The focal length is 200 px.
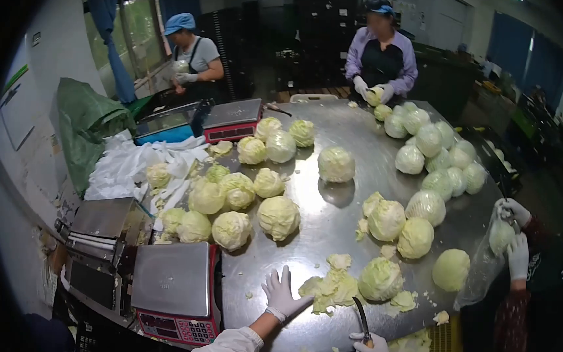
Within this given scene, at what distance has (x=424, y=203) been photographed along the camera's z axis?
0.54 metres

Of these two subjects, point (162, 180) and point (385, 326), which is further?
point (162, 180)

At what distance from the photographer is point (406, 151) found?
737 millimetres

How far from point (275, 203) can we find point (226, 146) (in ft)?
1.78

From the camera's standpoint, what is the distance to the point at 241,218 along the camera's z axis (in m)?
0.62

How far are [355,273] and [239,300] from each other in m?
0.37

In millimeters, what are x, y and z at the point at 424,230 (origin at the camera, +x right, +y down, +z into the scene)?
(414, 161, 468)

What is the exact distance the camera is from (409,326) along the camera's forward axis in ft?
1.33

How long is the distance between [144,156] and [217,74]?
2.866 feet

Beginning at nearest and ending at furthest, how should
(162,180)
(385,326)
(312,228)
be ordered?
(385,326) < (312,228) < (162,180)

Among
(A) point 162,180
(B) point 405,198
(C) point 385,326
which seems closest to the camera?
(C) point 385,326

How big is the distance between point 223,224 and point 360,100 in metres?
1.22

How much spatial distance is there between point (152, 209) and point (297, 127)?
802 millimetres

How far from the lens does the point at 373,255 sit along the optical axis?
0.57 meters

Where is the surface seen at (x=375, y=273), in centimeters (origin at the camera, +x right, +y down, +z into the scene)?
(23.3, 25.3, 43.3)

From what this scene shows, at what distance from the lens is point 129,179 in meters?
0.88

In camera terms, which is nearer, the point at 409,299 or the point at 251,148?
the point at 409,299

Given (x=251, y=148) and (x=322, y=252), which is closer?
(x=322, y=252)

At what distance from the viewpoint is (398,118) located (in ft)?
2.94

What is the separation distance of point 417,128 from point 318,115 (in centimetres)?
56.9

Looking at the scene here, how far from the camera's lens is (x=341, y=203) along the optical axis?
0.72 meters

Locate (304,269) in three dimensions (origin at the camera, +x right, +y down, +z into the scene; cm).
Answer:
(6.5, 29.0, 57.7)

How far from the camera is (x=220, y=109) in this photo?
3.730 feet
